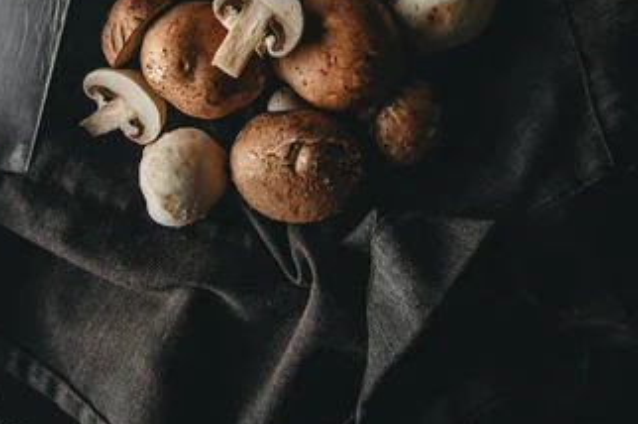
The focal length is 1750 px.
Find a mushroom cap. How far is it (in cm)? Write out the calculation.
Position in the image: (296, 165)
Endpoints: (230, 161), (361, 169)
Size in pixels = √((361 − 230)² + (169 − 161)²) = 131 px
Actual size ≈ 5.3 cm
Distance from the camera = focal length × actual size ÷ size in pixels = 1750 × 5.3 ÷ 131 = 70.8 cm
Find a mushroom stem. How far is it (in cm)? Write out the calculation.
Position in the image: (242, 38)
Endpoints: (222, 70), (264, 6)
Size in pixels = √((264 − 222)² + (70 − 6)²) = 77 px
Actual size ≈ 3.1 cm
Distance from the camera = focal length × actual size ÷ size in pixels = 1750 × 3.1 ÷ 77 = 70.5 cm
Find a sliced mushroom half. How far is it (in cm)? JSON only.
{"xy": [256, 22], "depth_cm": 69.9}
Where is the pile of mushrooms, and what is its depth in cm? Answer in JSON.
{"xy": [272, 8], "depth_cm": 69.8}
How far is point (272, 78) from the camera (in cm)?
74.4
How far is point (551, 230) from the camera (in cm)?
72.1
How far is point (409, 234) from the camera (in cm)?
70.7
